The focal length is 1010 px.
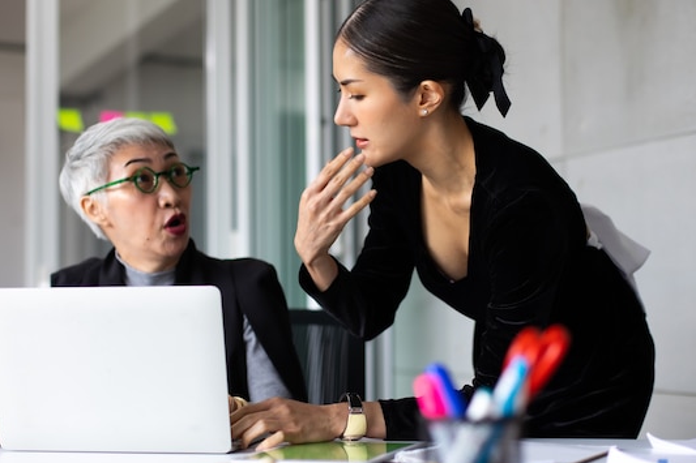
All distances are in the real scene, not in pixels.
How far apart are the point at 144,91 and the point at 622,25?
2.34 metres

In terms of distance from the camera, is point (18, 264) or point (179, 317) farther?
point (18, 264)

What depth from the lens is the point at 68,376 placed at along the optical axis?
1569 millimetres

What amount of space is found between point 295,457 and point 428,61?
89 cm

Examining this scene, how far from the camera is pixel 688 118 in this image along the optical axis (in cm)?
323

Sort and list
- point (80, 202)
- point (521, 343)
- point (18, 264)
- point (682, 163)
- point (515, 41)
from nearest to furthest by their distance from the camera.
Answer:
point (521, 343)
point (80, 202)
point (682, 163)
point (515, 41)
point (18, 264)

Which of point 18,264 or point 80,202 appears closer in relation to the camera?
point 80,202

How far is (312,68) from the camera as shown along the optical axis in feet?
14.5

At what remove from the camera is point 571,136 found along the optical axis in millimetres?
3727

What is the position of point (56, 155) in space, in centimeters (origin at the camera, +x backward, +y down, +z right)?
(-428, -32, -124)

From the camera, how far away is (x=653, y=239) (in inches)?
133

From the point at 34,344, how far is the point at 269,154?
3.21 metres

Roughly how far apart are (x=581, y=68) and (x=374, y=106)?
192 centimetres

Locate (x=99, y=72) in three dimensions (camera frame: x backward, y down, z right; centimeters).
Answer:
(-458, -72, -113)

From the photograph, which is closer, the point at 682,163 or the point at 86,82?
the point at 682,163

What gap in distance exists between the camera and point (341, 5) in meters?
4.63

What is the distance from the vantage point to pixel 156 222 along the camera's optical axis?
8.34 feet

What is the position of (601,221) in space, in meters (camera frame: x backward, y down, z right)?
(-2.21, -0.02, 0.55)

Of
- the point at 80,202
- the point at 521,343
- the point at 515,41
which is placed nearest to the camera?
the point at 521,343

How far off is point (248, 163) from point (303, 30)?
67cm

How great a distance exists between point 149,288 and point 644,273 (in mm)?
2293

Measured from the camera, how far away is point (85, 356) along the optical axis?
155 centimetres

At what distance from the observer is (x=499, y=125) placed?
4.11 m
